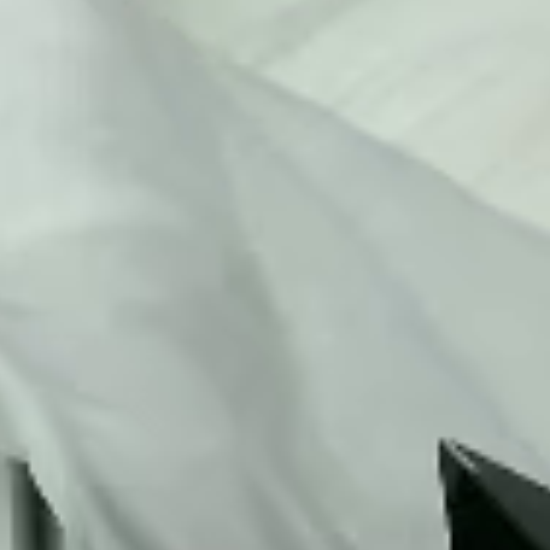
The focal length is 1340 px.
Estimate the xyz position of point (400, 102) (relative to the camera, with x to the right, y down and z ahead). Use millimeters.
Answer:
(37, -52, 412)

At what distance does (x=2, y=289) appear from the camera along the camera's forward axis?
20.3cm

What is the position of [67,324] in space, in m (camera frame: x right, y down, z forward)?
(-0.031, 0.007, 0.200)

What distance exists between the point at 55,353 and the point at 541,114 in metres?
0.235

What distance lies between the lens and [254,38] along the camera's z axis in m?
0.455

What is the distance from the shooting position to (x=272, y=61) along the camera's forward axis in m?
0.438

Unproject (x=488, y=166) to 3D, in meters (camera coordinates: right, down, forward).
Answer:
(0.061, -0.031, 0.397)

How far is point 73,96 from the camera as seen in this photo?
21.9cm

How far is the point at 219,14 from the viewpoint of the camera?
0.488 m

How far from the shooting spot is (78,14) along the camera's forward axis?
229mm

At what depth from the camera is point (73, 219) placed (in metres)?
0.205

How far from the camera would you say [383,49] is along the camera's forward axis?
42.1cm

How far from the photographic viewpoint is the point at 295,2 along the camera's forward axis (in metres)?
0.466
